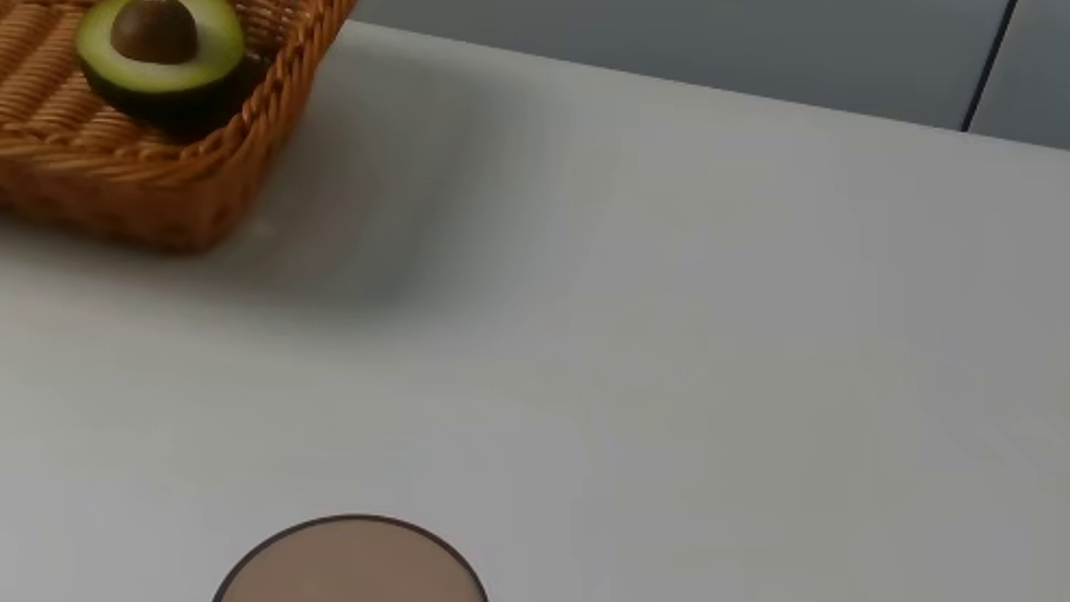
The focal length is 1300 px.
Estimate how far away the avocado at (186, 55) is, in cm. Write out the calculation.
True span ≈ 6.5 cm
Opposite edges: (87, 79), (243, 42)
Span in the image = √((243 − 87)² + (79 − 42)²) = 160 px
Depth = focal length × true span / span in the image = 1300 × 6.5 / 160 = 52.8 cm
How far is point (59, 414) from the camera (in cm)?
47.4
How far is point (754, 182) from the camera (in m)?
0.605
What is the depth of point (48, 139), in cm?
47.5
